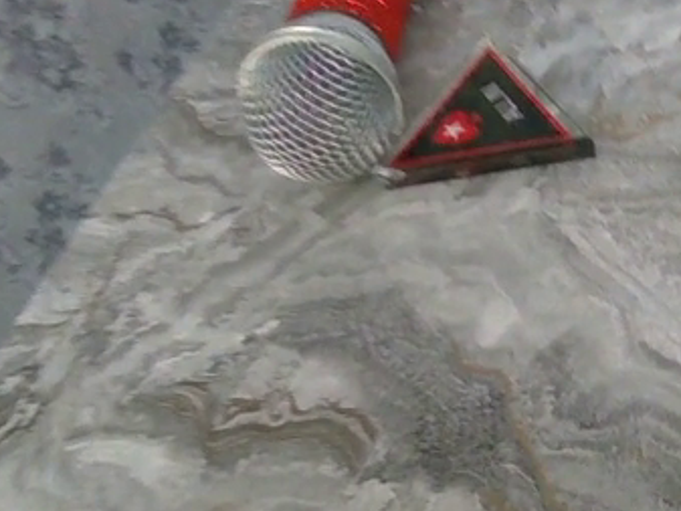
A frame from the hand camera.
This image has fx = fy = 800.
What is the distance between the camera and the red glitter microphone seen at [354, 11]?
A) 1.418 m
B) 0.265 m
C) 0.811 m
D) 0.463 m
B)
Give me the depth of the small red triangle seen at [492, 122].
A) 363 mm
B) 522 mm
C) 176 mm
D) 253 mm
D)
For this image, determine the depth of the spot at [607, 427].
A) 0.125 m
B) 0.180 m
B)
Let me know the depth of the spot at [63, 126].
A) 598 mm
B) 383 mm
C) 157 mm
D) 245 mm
B)
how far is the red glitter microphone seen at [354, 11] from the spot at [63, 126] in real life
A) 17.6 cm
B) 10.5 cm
A)
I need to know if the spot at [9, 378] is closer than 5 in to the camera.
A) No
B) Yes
A)
